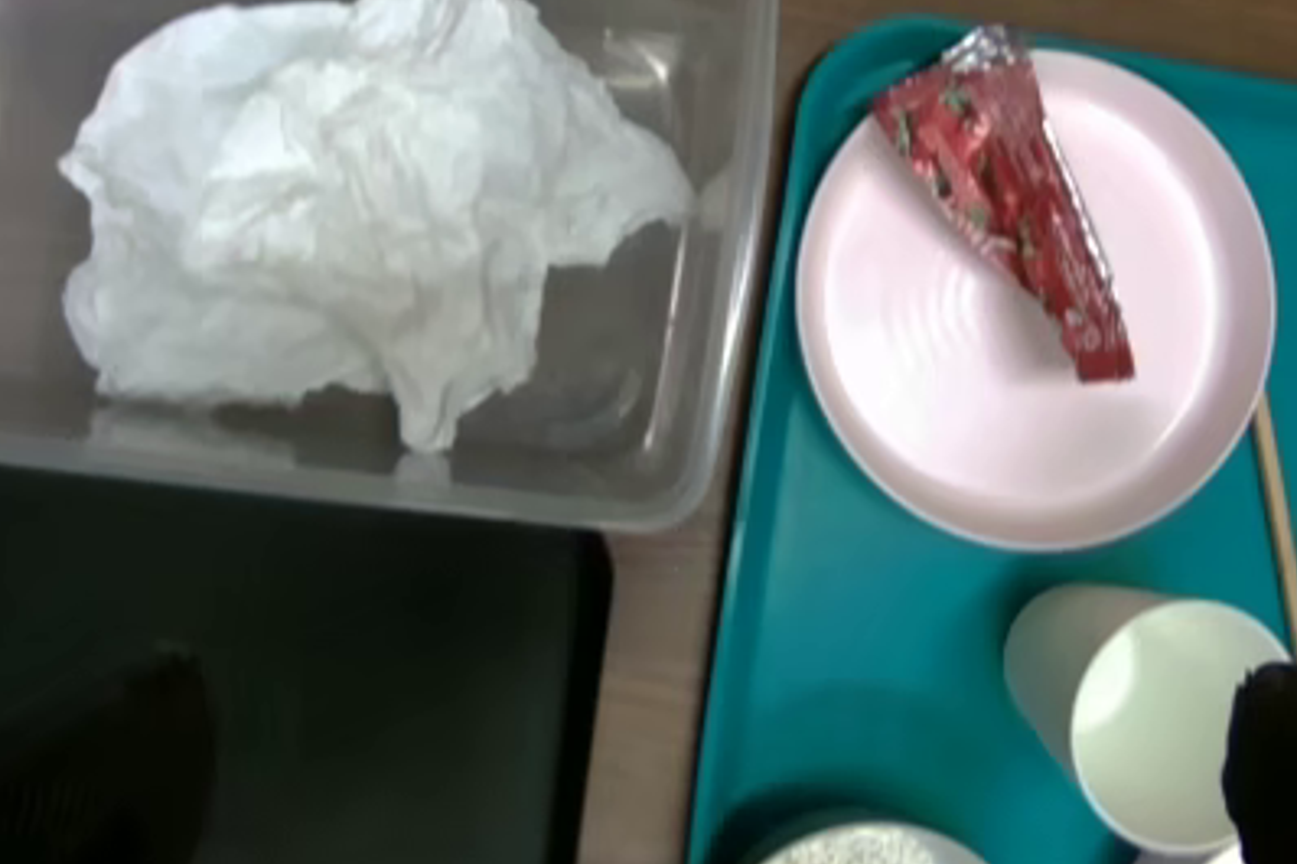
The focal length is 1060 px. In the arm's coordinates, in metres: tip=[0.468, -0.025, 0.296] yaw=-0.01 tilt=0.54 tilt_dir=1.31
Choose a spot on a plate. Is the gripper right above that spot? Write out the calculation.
Plate: pixel (1037, 458)
Where the gripper would land: (613, 491)
Error right in the image ≈ 0.164 m
Error up in the image ≈ 0.007 m
Image right, in the arm's axes = (cos(yaw), sin(yaw)) = (cos(-0.01), sin(-0.01)) = (1.000, -0.010)
Image up, in the arm's axes = (-sin(yaw), cos(yaw)) = (0.010, 1.000)
Move = error right · image right + error up · image up = 0.164 · (1.000, -0.010) + 0.007 · (0.010, 1.000) = (0.164, 0.005) m
Goal = tip + move = (0.468, -0.025) + (0.164, 0.005) = (0.632, -0.020) m
Distance to move = √(0.164² + 0.005²) = 0.164 m
Lined up (within 0.02 m)? 0.164 ≥ 0.02, so no
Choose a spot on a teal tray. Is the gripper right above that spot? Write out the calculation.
Teal tray: pixel (865, 722)
Where the gripper would land: (613, 491)
Error right in the image ≈ 0.099 m
Error up in the image ≈ -0.093 m
Image right, in the arm's axes = (cos(yaw), sin(yaw)) = (cos(-0.01), sin(-0.01)) = (1.000, -0.010)
Image up, in the arm's axes = (-sin(yaw), cos(yaw)) = (0.010, 1.000)
Move = error right · image right + error up · image up = 0.099 · (1.000, -0.010) + (-0.093) · (0.010, 1.000) = (0.098, -0.094) m
Goal = tip + move = (0.468, -0.025) + (0.098, -0.094) = (0.566, -0.119) m
Distance to move = √(0.098² + (-0.094)²) = 0.136 m
Lined up (within 0.02 m)? 0.136 ≥ 0.02, so no
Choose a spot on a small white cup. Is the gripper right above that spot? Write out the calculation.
Small white cup: pixel (1132, 663)
Where the gripper would land: (613, 491)
Error right in the image ≈ 0.160 m
Error up in the image ≈ -0.052 m
Image right, in the arm's axes = (cos(yaw), sin(yaw)) = (cos(-0.01), sin(-0.01)) = (1.000, -0.010)
Image up, in the arm's axes = (-sin(yaw), cos(yaw)) = (0.010, 1.000)
Move = error right · image right + error up · image up = 0.160 · (1.000, -0.010) + (-0.052) · (0.010, 1.000) = (0.159, -0.054) m
Goal = tip + move = (0.468, -0.025) + (0.159, -0.054) = (0.627, -0.079) m
Distance to move = √(0.159² + (-0.054)²) = 0.168 m
Lined up (within 0.02 m)? 0.168 ≥ 0.02, so no
